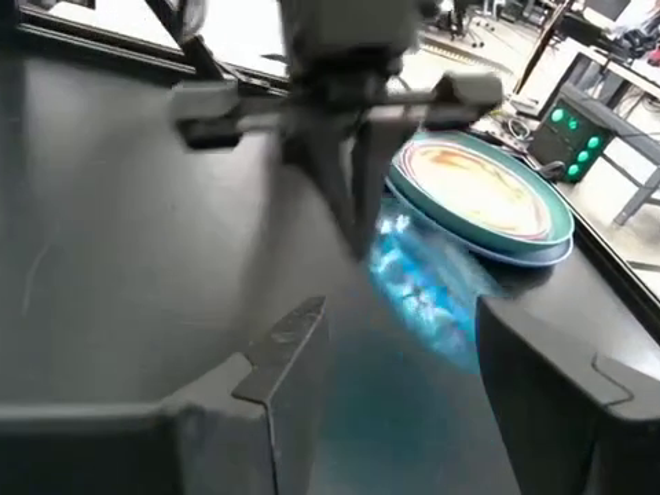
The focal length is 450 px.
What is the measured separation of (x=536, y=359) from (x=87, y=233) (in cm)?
33.0

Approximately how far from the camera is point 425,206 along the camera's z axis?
458 millimetres

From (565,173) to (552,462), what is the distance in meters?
3.72

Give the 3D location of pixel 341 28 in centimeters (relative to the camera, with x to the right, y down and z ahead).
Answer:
(0.6, -10.1, 20.5)

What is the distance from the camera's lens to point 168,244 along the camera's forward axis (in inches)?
13.54

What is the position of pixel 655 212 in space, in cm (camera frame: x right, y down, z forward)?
(259.5, -28.1, 338.3)

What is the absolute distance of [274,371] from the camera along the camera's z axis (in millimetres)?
68

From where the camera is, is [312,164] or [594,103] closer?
[312,164]

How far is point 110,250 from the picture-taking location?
32.2cm

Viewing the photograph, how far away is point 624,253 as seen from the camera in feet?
8.77

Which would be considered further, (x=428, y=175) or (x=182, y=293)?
(x=428, y=175)

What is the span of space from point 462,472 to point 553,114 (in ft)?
12.17

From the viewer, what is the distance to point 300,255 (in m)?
0.38

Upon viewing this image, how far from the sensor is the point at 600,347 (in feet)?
1.35

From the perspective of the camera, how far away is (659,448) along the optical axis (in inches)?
1.89

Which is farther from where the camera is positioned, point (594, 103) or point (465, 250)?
point (594, 103)

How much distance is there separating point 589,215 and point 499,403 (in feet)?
11.06

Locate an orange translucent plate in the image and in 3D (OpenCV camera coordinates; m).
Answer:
(470, 175), at (0.179, -0.091, 0.555)
